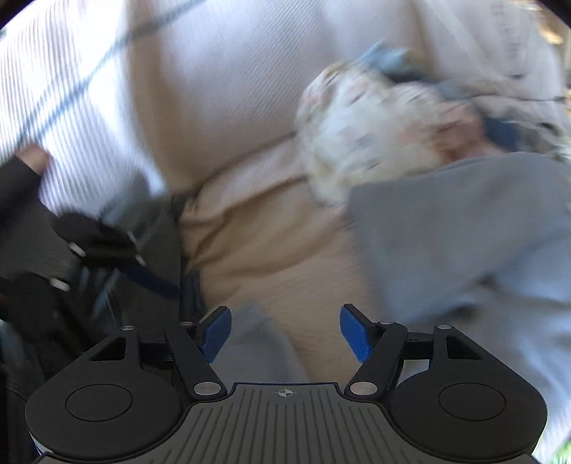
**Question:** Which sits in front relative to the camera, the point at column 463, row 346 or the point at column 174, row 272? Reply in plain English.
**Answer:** The point at column 463, row 346 is closer.

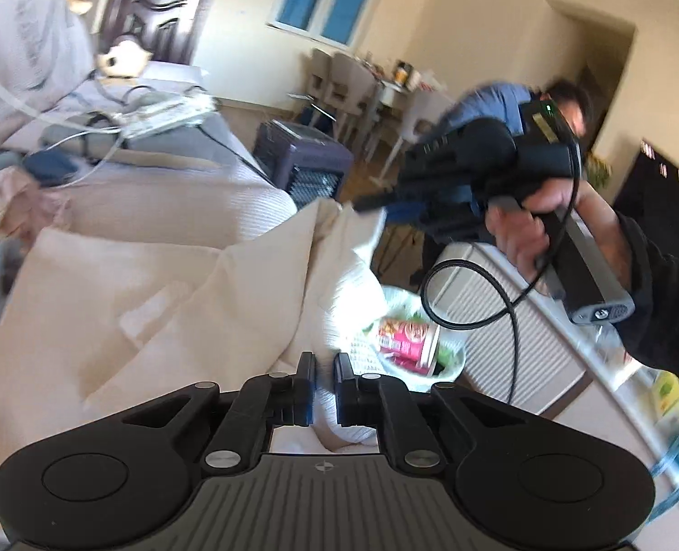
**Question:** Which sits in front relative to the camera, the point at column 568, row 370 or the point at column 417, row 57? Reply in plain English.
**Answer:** The point at column 568, row 370 is closer.

